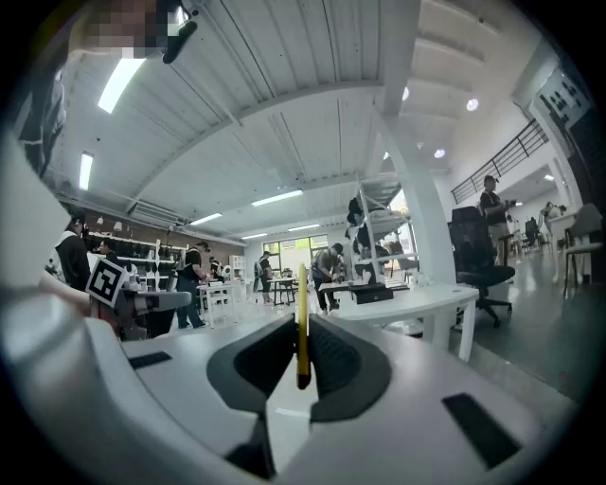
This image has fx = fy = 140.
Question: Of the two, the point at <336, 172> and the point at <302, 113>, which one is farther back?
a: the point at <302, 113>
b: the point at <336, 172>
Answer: b

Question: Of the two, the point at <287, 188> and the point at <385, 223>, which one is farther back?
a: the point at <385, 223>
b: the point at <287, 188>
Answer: b

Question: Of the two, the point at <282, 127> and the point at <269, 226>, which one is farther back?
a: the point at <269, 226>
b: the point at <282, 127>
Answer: a

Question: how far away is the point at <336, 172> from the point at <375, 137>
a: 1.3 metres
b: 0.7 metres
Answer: a

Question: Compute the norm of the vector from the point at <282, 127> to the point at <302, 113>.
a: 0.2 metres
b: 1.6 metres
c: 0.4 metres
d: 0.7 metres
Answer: c

